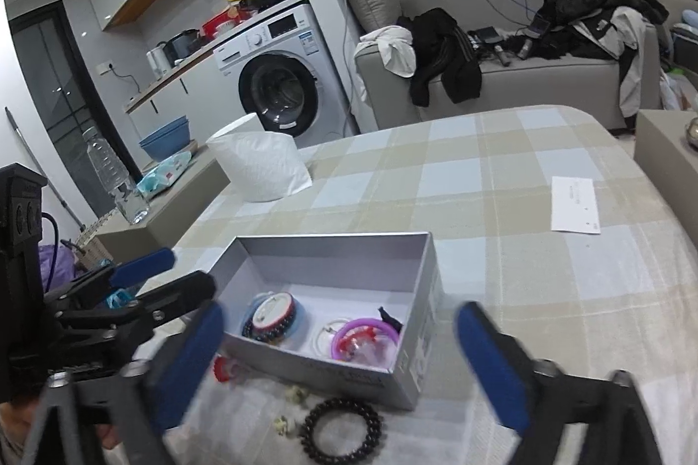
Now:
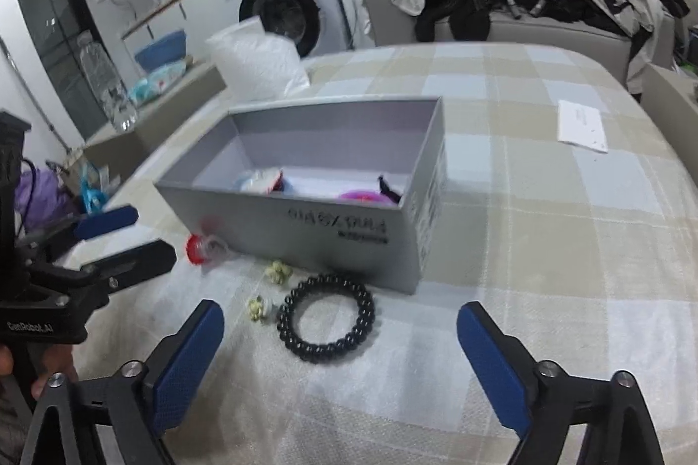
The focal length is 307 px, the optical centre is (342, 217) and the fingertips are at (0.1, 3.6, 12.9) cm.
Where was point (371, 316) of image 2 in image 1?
[378, 433]
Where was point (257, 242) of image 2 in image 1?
[277, 370]
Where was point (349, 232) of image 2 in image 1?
[353, 379]
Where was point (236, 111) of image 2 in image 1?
[244, 236]
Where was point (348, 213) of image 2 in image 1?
[350, 370]
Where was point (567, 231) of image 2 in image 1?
[556, 334]
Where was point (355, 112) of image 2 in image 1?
[355, 244]
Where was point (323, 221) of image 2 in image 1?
[330, 371]
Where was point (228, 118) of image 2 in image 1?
[237, 242]
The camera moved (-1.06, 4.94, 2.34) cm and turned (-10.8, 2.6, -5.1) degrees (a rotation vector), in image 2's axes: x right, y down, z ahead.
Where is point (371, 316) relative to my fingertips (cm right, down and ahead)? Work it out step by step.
In image 1: (378, 433)
Lens distortion: too large to triangulate
Depth ≈ 14.6 cm
Right of the camera ≈ 1.4 cm
Down from the camera ≈ 4.9 cm
From the fingertips = (right, down, depth) - fingertips = (1.4, 4.9, 14.6) - (0.1, 3.6, 12.9) = (1.3, 1.3, 1.7) cm
Between the fingers? maybe
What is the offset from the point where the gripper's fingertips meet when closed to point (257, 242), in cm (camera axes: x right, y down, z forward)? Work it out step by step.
In image 1: (277, 370)
Lens distortion: too large to triangulate
Depth ≈ 18.3 cm
Right of the camera = (x - centre x) × depth / focal length = (257 - 342) × 18.3 / 307 = -5.1 cm
Down from the camera = (y - centre y) × depth / focal length = (242 - 217) × 18.3 / 307 = 1.5 cm
From the fingertips = (right, down, depth) - fingertips = (-5.1, 1.5, 18.3) - (0.1, 3.6, 12.9) = (-5.2, -2.1, 5.4) cm
Between the fingers? no
